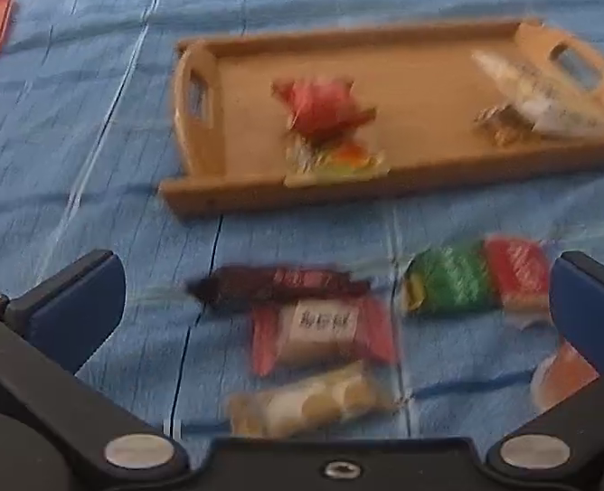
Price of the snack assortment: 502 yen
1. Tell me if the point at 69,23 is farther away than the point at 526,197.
yes
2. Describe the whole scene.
A wooden tray with handle holes sits on a blue cloth, with a few wrapped snacks in it. More snack packets in various colours lie on the cloth in front of the tray. The dark jaws of a gripper with blue pads show at the lower edges of the view.
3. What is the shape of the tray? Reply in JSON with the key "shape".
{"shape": "rectangular"}
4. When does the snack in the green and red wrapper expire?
I can't tell its expiry date from this photo.
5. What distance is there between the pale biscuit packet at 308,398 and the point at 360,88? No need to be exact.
33 cm
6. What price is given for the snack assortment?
The snack assortment is priced at 502 yen.
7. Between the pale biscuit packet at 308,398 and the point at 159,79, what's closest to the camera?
the pale biscuit packet at 308,398
